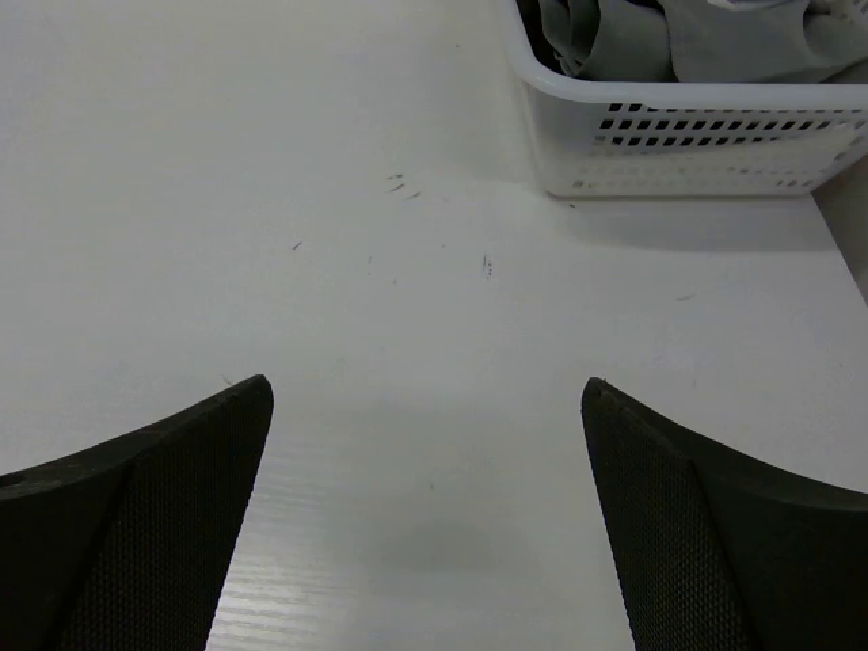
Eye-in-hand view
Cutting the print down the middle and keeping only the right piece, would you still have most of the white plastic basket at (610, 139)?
Yes.
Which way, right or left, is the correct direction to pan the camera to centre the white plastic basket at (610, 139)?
Right.
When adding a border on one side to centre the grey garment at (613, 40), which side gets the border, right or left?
Right.
